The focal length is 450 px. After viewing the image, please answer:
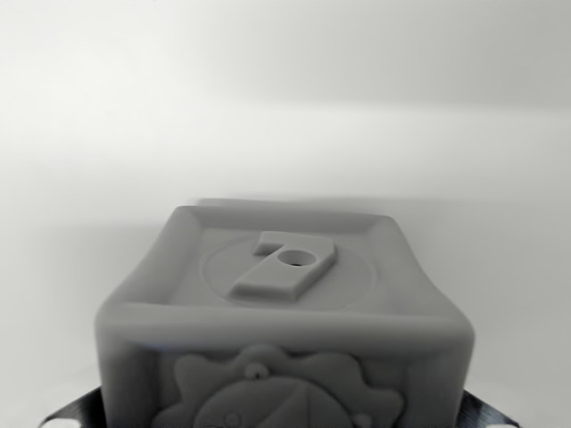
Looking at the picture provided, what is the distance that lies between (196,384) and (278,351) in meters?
0.014

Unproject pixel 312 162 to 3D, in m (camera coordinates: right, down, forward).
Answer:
(0.005, -0.013, 0.113)

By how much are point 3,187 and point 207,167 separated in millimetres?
52

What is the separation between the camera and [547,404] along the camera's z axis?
0.439 feet

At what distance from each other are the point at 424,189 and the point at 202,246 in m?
0.059

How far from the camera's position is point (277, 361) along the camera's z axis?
6.8 cm

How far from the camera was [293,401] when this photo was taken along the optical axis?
0.229 feet

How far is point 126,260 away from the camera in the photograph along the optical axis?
0.395 feet

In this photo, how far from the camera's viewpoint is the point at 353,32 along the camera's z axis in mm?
105

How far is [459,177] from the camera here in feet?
0.376

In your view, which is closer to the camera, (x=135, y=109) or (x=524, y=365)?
(x=135, y=109)

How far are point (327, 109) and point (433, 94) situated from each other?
0.083 ft

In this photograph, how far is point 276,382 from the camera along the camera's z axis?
0.226 ft

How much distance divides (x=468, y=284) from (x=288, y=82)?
0.235ft

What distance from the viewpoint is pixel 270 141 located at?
11.2 cm

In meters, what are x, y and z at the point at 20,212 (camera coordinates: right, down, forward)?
(-0.070, -0.001, 0.117)

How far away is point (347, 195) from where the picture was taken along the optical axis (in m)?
0.116

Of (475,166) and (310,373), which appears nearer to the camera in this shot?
(310,373)

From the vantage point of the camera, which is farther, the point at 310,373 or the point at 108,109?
the point at 108,109

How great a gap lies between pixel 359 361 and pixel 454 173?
0.064 meters

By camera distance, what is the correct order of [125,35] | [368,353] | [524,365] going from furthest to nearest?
[524,365] → [125,35] → [368,353]

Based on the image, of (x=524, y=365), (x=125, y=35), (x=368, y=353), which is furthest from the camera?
(x=524, y=365)

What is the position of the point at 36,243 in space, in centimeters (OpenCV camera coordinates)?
(-6.7, 0.7, 11.9)
